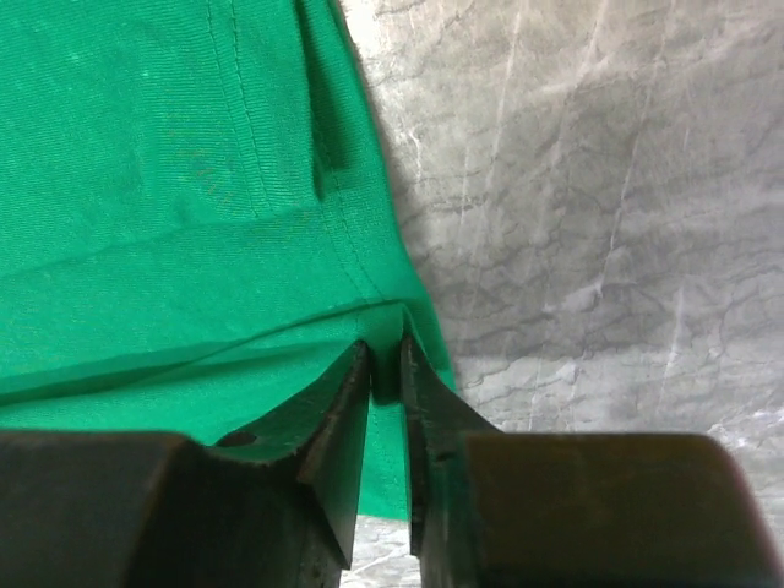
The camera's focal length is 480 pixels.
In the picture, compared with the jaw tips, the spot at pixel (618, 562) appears lower.
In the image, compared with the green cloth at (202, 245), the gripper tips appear lower.
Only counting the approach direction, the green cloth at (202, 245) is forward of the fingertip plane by 2cm.
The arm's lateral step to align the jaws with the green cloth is 6cm to the left.
